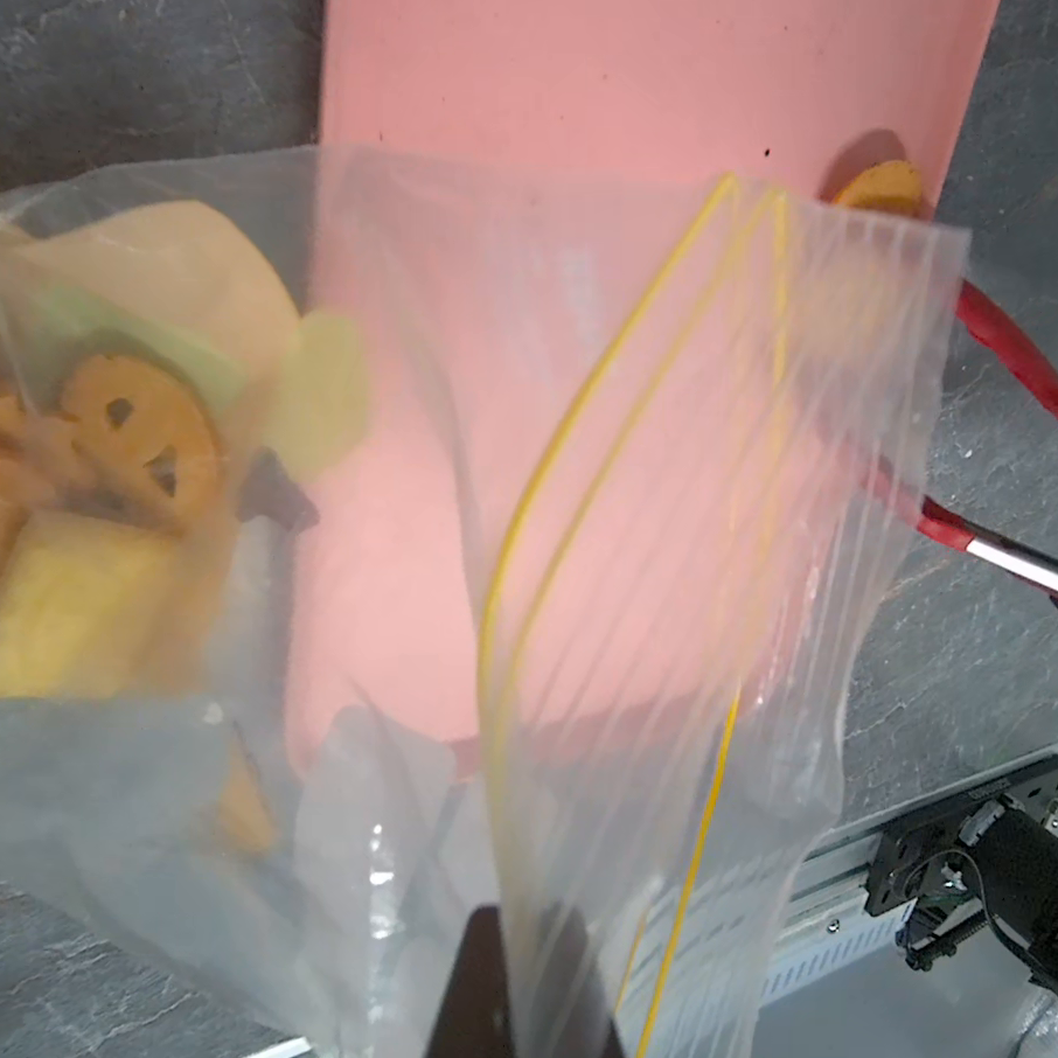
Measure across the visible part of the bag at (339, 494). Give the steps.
Real size ~ 28.0 cm
Opposite edges: (294, 1032), (368, 150)
Size in pixels = sqrt((368 - 294)**2 + (1032 - 150)**2) = 885 px
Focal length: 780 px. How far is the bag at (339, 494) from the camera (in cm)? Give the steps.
Distance = focal length * real size / size in pixels = 780 * 28.0 / 885 = 24.7 cm
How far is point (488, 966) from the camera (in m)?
0.08
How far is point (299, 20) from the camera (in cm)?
18.0
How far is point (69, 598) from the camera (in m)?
0.18
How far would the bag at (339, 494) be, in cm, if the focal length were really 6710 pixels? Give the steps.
Distance = focal length * real size / size in pixels = 6710 * 28.0 / 885 = 212.3 cm
